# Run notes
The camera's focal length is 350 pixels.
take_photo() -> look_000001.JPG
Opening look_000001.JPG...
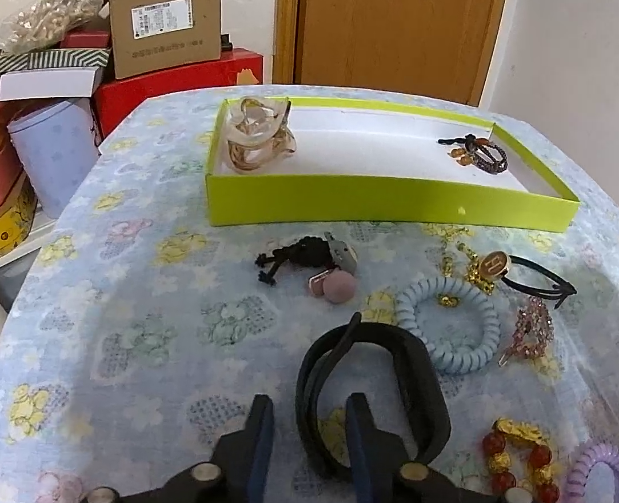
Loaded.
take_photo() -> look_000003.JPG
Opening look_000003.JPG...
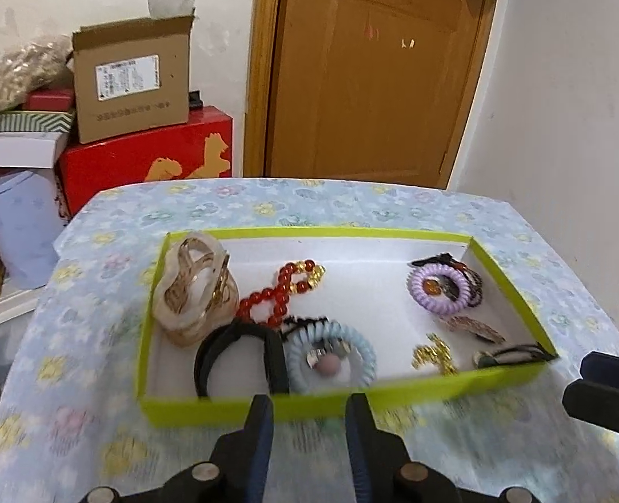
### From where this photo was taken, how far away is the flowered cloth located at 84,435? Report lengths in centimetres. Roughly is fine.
Relative to the camera, the flowered cloth located at 84,435 sits at a depth of 15 centimeters.

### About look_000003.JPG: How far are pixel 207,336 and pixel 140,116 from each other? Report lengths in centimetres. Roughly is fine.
The distance from pixel 207,336 to pixel 140,116 is 63 centimeters.

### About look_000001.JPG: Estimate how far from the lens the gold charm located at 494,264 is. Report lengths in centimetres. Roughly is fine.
The distance from the camera to the gold charm located at 494,264 comes out to 18 centimeters.

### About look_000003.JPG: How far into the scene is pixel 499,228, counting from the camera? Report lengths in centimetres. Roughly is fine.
The range from the camera to pixel 499,228 is 42 centimeters.

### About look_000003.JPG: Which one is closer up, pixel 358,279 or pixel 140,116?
Of pixel 358,279 and pixel 140,116, the camera is closer to pixel 358,279.

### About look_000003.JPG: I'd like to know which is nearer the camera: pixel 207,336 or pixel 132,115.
In the depth comparison of pixel 207,336 and pixel 132,115, the closer one is pixel 207,336.

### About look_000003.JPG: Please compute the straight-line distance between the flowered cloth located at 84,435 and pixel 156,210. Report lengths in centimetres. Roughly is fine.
Measured in 3D, the distance from the flowered cloth located at 84,435 to pixel 156,210 is 25 centimeters.

